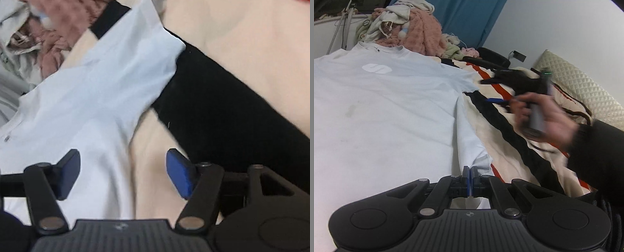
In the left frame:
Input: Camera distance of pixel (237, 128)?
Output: 19.1 centimetres
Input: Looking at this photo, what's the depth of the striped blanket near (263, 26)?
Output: 20.2 centimetres
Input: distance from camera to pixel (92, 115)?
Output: 32.5 centimetres
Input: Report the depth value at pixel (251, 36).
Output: 20.9 centimetres
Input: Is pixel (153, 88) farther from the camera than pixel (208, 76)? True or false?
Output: true
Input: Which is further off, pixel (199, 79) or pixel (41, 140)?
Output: pixel (41, 140)
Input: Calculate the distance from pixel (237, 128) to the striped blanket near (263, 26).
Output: 10.5 centimetres
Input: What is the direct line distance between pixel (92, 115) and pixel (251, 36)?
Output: 22.8 centimetres
